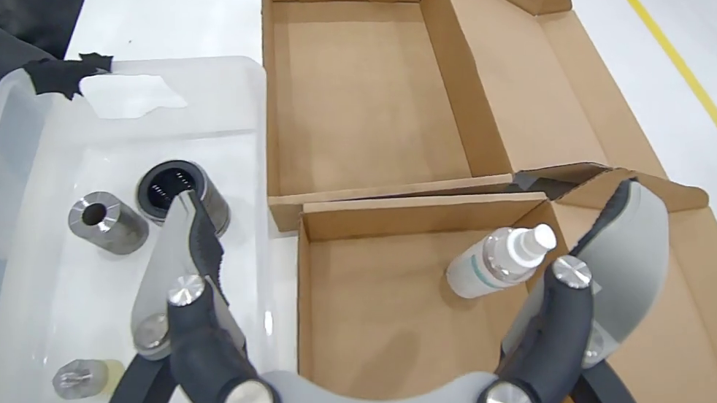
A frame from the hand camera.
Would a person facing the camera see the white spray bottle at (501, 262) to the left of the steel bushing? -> Yes
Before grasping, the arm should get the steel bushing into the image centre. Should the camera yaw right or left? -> Left
